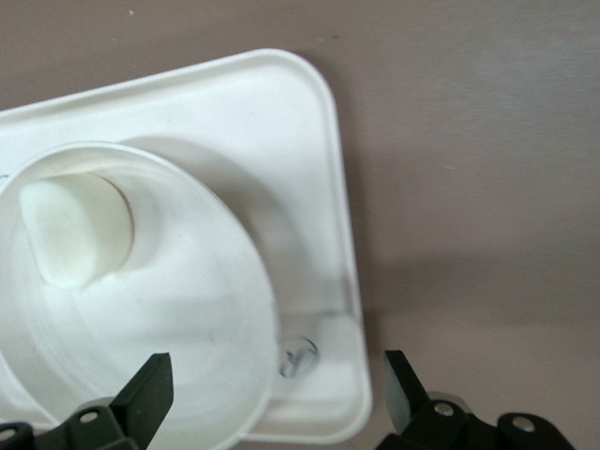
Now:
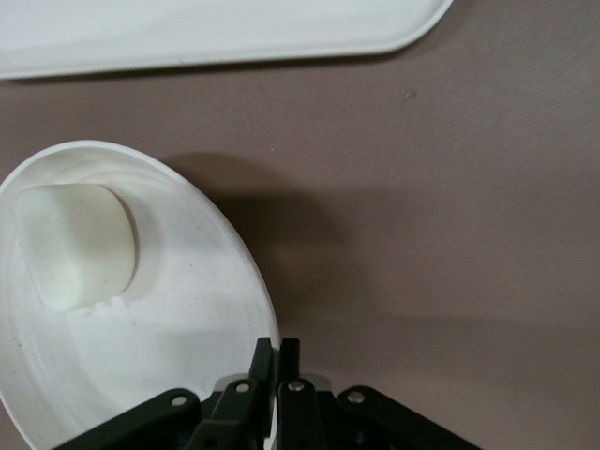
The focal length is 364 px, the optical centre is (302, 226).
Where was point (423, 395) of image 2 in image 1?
out of view
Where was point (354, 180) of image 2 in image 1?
out of view
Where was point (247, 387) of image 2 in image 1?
on the gripper
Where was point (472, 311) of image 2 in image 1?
out of view
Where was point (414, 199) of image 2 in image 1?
out of view
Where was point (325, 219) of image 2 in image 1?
out of view
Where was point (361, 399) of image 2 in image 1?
on the gripper
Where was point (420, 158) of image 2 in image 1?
out of view
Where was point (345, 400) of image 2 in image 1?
on the gripper
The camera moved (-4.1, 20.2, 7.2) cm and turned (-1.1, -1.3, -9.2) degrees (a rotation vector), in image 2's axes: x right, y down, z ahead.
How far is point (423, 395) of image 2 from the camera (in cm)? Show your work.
In image 1: out of view, so can't triangulate
Depth ≈ 19.2 cm
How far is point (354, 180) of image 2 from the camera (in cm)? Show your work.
In image 1: out of view, so can't triangulate
Depth ≈ 17.9 cm
